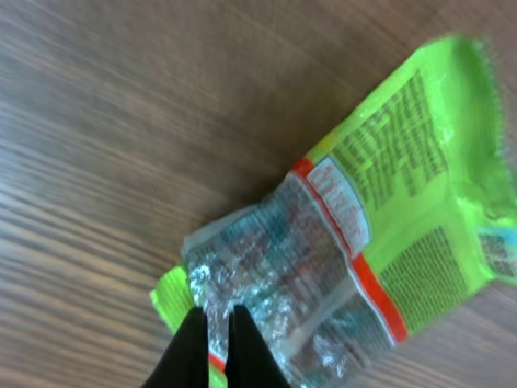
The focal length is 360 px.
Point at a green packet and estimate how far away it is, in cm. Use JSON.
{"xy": [392, 224], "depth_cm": 15.3}
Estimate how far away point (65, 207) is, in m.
0.147
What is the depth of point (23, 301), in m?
0.161
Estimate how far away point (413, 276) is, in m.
0.169
